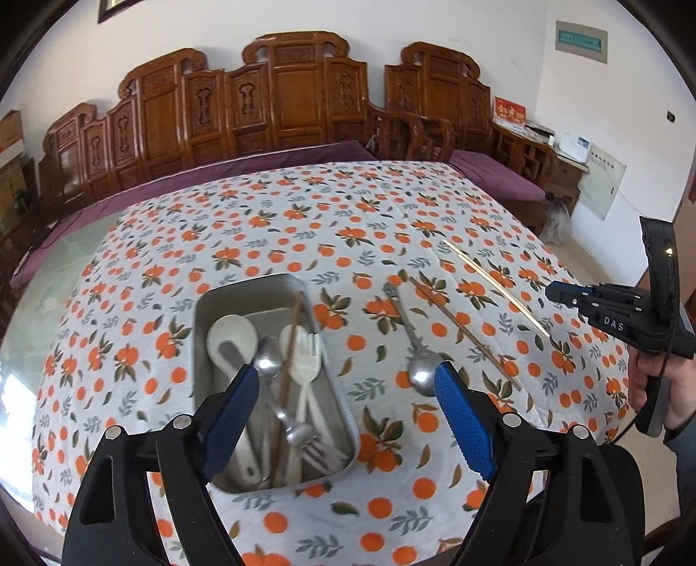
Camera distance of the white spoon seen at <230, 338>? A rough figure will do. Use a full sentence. Looking through the camera, the white spoon seen at <230, 338> is about 263 mm away.
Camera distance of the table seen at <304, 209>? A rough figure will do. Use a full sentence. Looking through the camera, the table seen at <304, 209> is about 492 mm away.
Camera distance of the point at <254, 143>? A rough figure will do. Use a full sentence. Looking through the camera, the point at <254, 143> is about 1091 mm away.
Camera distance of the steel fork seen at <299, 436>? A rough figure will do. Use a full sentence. Looking through the camera, the steel fork seen at <299, 436> is about 210 mm away.
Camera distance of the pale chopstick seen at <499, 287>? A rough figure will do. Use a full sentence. Looking through the camera, the pale chopstick seen at <499, 287> is about 361 mm away.
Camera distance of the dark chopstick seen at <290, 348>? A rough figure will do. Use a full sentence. Looking through the camera, the dark chopstick seen at <290, 348> is about 257 mm away.
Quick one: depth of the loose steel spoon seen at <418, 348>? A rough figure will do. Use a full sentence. The camera depth at the loose steel spoon seen at <418, 348> is 284 mm.
